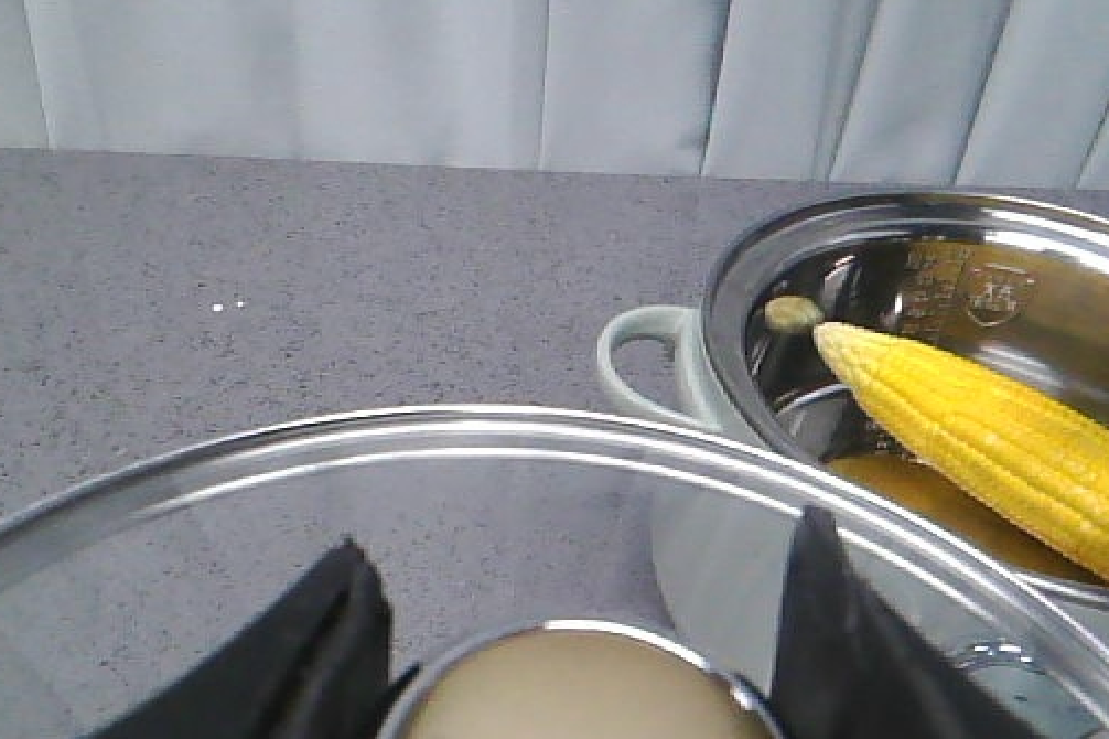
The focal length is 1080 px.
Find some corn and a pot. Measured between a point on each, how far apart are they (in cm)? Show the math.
Corn: pixel (1028, 455), depth ≈ 40.4 cm
Pot: pixel (1085, 307), depth ≈ 46.1 cm
Difference across the image ≈ 7.5 cm
Depth difference = 46.1 - 40.4 = 5.7 cm
Straight-line distance = √(difference across the image² + depth difference²) = √(7.5² + 5.7²) = 9.4 cm
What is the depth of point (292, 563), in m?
0.421
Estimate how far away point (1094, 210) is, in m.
0.779
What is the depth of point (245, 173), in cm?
71.6
